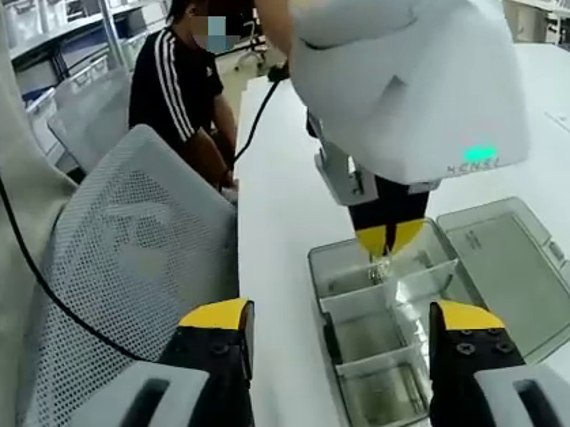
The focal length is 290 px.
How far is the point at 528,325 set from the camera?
162 mm

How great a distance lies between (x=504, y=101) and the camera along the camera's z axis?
0.182 feet

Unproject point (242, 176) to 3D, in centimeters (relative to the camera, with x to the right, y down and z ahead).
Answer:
(-6.4, -5.5, 42.8)

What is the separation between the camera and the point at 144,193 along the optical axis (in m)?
0.269

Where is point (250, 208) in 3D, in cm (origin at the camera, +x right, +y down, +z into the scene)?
(-4.4, -0.6, 37.4)

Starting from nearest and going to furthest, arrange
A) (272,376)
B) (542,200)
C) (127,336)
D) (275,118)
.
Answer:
(127,336) < (272,376) < (542,200) < (275,118)

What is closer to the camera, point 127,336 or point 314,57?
point 314,57

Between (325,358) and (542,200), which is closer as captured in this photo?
(325,358)

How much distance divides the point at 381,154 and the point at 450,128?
2.0 centimetres

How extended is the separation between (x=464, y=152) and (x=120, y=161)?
0.289 m

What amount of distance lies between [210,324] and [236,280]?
246 millimetres

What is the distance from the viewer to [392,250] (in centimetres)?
19.9

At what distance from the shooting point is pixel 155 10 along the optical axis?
7.941ft

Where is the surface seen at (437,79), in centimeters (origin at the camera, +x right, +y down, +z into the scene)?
(3.5, -3.1, 5.5)

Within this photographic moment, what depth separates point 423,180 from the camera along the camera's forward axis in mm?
71

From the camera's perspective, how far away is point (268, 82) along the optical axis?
2.297ft

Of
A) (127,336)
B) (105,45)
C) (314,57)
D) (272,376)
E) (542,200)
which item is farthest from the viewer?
(105,45)

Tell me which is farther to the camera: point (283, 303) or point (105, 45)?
point (105, 45)

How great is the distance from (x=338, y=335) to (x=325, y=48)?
0.230 metres

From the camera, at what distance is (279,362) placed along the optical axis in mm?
229

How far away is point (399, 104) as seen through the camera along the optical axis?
0.061 meters

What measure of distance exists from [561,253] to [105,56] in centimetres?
195.5

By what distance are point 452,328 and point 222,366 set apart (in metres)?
0.074
